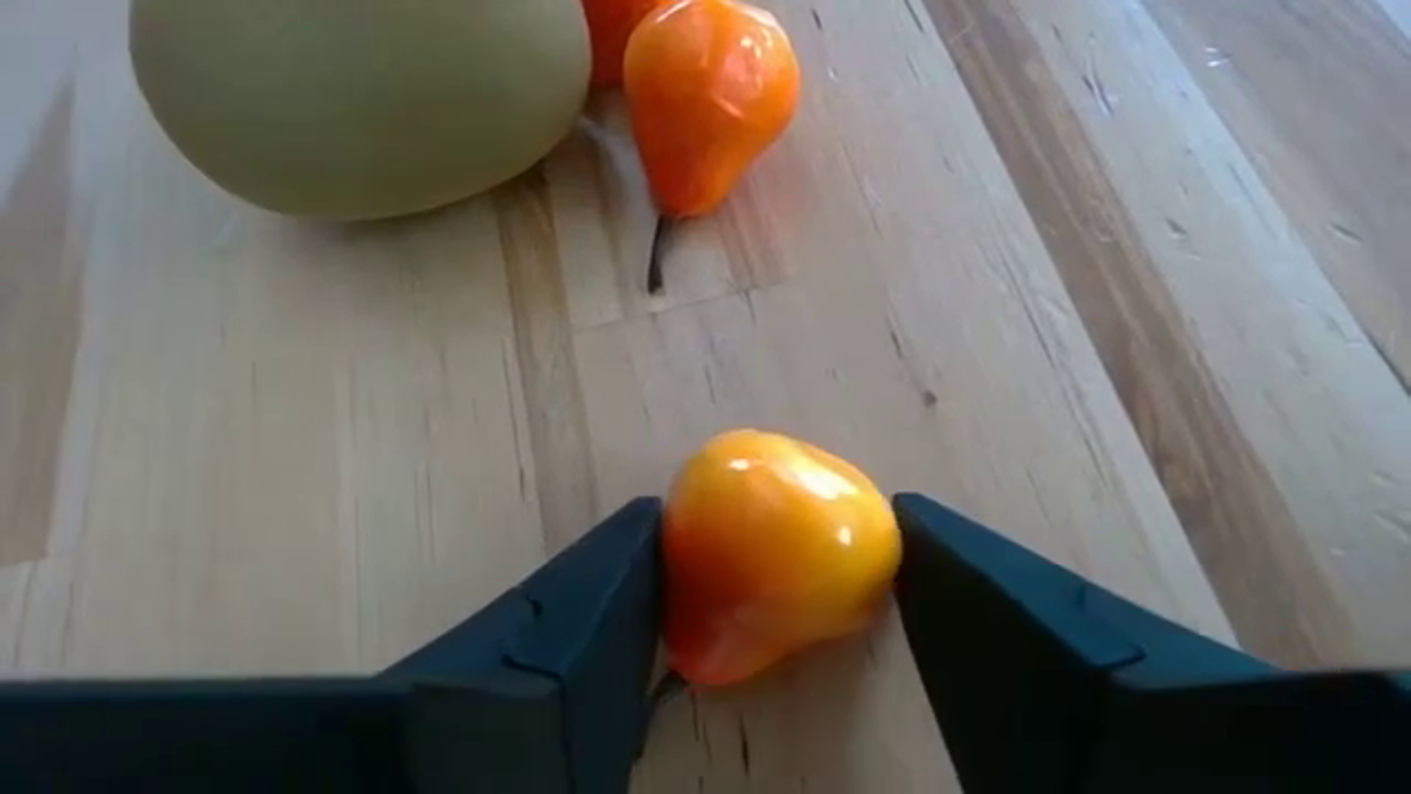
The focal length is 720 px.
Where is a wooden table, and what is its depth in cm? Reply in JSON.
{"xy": [289, 508], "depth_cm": 12.1}
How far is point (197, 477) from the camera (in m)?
0.124
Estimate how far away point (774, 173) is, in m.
0.141
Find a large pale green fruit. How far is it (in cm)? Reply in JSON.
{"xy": [356, 91], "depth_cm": 10.8}
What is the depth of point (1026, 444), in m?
0.116
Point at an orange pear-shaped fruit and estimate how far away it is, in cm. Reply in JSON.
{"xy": [777, 554], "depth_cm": 8.5}
